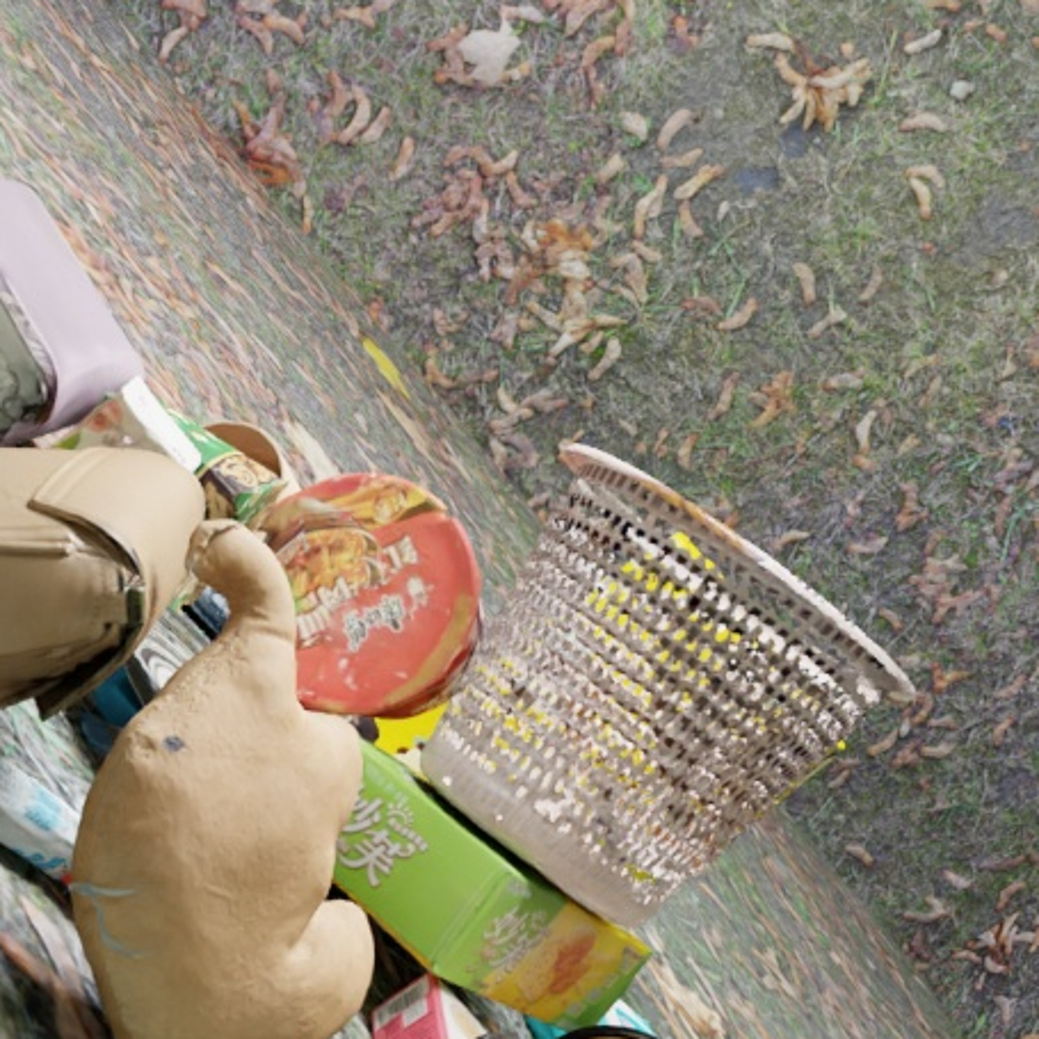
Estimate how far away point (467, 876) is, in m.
1.14
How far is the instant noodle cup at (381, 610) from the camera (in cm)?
120.0
